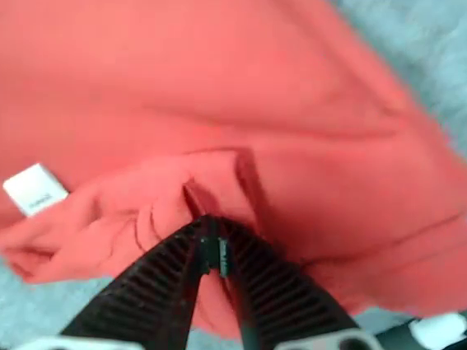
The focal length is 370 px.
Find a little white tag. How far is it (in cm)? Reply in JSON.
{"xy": [34, 189], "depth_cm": 14.3}
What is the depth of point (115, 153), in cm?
13.6
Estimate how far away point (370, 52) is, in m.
0.11
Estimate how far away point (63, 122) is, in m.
0.13
